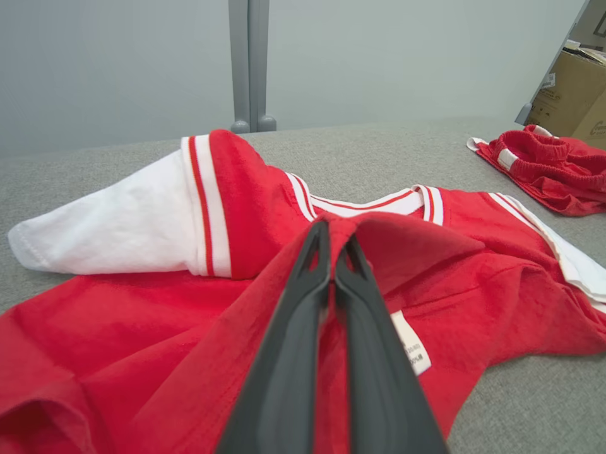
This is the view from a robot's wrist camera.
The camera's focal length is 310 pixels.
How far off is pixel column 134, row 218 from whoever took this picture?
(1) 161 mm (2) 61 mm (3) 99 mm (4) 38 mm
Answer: 1
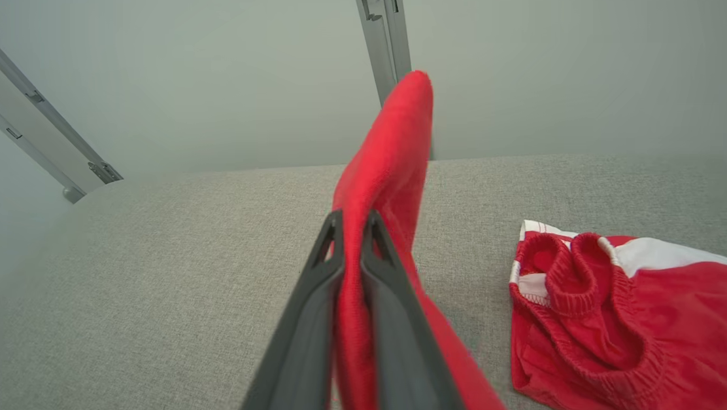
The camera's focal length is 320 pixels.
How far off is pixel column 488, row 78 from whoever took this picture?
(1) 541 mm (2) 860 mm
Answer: 1
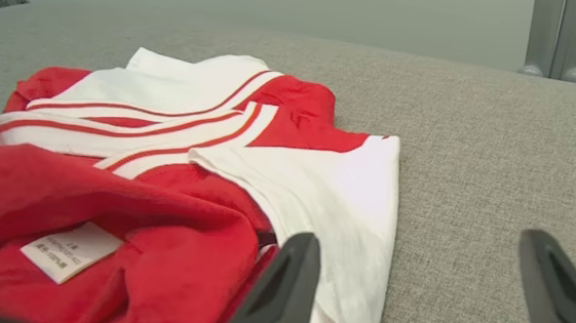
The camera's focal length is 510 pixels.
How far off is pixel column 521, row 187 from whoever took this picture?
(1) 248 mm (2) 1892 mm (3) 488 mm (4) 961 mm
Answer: 1
